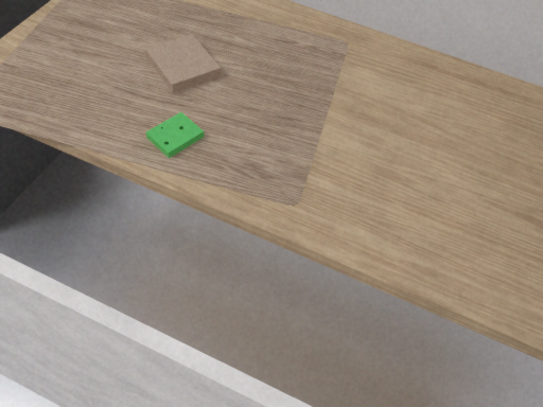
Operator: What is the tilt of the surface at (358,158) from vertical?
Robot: 90 deg
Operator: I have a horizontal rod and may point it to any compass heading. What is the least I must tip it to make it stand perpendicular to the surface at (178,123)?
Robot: 88 deg
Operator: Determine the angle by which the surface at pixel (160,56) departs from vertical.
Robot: 89 deg
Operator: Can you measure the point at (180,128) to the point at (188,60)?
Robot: 6 in
